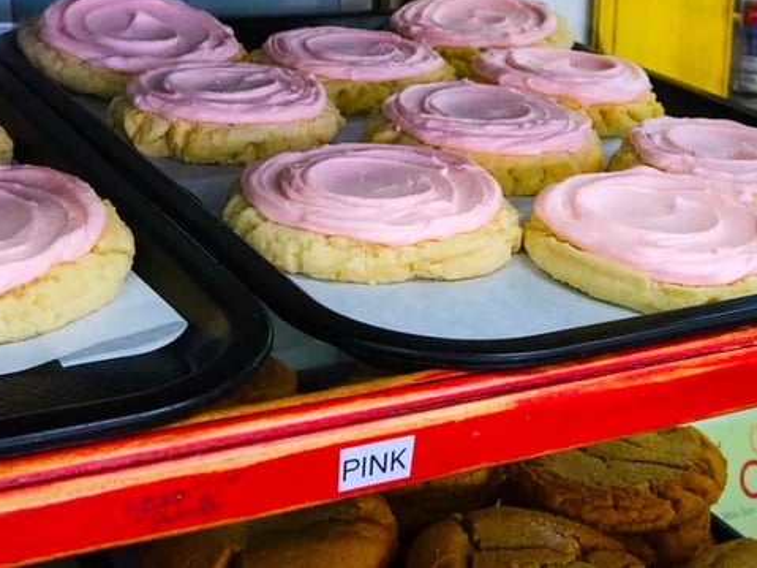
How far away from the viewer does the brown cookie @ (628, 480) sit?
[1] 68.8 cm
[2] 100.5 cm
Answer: 1
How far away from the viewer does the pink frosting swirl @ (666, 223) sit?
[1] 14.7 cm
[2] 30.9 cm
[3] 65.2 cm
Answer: 3
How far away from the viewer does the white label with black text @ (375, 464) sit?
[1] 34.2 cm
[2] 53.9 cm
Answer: 2
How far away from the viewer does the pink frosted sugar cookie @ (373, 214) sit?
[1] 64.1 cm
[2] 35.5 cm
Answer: 1
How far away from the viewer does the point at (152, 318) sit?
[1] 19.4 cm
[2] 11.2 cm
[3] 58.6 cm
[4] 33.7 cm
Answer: 3
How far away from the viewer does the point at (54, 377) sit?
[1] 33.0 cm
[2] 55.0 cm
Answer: 2
